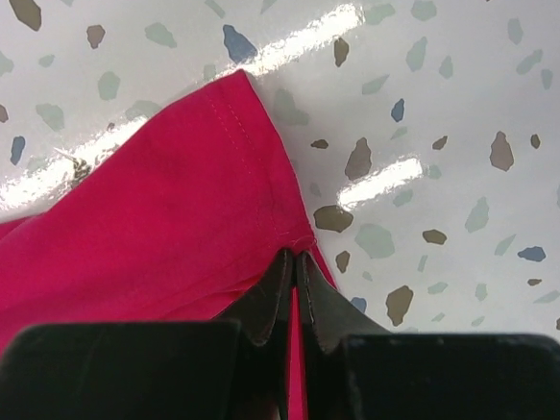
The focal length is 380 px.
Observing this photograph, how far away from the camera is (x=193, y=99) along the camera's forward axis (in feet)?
0.598

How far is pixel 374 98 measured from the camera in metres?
0.188

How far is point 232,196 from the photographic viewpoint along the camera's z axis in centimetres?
18.8

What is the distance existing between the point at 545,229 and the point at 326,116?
0.450 ft

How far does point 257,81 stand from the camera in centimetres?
18.9

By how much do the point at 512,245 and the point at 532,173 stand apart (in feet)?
0.136

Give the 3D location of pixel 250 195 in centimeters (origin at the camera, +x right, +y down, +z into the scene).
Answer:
(-1.5, -0.7, 18.8)

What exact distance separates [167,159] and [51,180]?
74mm

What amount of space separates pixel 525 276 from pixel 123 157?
0.228 m

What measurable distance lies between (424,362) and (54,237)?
208 millimetres

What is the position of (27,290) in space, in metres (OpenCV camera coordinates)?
(-0.136, 0.044, 0.208)

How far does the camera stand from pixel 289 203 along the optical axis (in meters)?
0.189

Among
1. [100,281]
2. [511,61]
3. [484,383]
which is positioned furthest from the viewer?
[100,281]

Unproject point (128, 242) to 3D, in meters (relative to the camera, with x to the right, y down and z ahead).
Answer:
(-0.077, 0.017, 0.196)

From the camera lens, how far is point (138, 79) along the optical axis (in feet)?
0.630

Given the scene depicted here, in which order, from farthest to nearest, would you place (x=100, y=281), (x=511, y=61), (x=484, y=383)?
(x=100, y=281) > (x=511, y=61) > (x=484, y=383)

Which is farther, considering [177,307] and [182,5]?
[177,307]

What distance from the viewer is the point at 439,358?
31 millimetres

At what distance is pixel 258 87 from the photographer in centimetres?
19.0

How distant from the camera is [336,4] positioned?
0.177m

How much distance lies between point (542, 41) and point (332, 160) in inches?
4.55

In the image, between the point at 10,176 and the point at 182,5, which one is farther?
the point at 10,176
